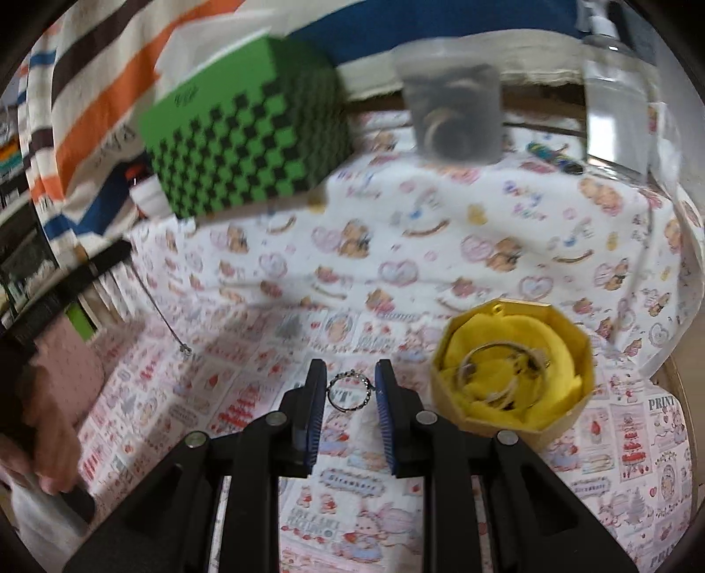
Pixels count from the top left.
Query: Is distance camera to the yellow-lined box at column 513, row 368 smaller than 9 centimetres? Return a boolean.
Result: False
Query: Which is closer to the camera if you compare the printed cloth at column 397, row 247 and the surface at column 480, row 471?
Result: The surface at column 480, row 471
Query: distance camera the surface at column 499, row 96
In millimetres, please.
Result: 146 millimetres
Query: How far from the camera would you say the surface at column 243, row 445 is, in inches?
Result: 2.4 inches
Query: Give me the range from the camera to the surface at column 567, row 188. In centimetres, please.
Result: 14.0 centimetres
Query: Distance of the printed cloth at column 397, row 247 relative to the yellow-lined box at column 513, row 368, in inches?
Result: 5.4 inches
